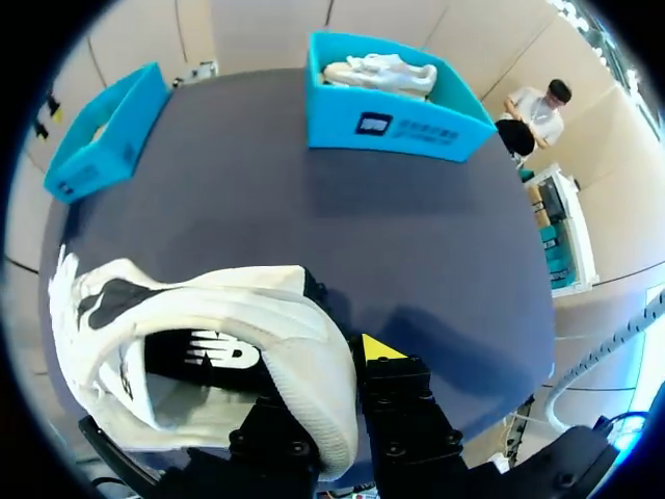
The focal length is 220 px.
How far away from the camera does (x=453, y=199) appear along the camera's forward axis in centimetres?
41.2

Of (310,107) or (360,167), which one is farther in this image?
(360,167)

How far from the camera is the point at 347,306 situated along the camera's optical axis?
314 mm

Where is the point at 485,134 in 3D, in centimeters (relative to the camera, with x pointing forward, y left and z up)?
(33.9, -29.1, 25.5)

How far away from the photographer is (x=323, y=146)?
36.7 centimetres

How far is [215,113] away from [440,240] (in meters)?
0.546

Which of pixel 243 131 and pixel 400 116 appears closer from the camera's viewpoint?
pixel 400 116

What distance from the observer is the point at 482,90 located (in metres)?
1.363

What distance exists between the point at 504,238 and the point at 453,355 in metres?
0.306

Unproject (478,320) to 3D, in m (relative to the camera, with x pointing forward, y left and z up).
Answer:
(0.359, -0.257, -0.126)

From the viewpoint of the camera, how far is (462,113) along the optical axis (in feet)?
1.304

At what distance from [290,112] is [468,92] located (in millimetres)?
422

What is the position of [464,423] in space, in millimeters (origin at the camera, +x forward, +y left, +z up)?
(301, -243, -345)

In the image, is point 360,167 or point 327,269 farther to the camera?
point 360,167

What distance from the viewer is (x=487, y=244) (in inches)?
16.05

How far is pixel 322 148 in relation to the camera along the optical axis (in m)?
0.371

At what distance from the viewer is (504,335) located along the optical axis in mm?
368

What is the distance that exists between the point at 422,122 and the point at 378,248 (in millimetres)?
242

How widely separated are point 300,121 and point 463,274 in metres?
0.444

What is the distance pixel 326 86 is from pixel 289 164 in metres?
0.154

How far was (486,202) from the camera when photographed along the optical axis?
44.0 centimetres
